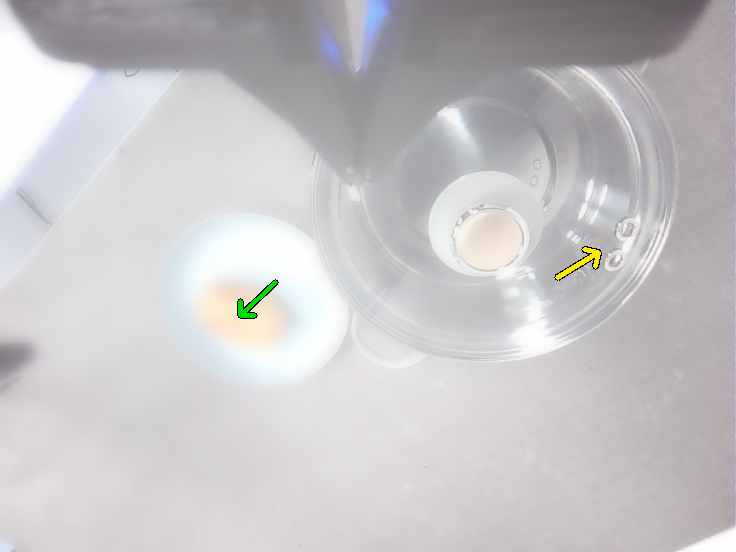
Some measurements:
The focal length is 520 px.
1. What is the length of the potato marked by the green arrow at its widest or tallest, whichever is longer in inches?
3.6 inches
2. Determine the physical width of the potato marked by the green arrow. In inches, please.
2.4 inches
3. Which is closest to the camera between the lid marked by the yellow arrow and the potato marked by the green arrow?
the lid
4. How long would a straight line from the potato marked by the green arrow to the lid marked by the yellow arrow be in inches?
12.7 inches
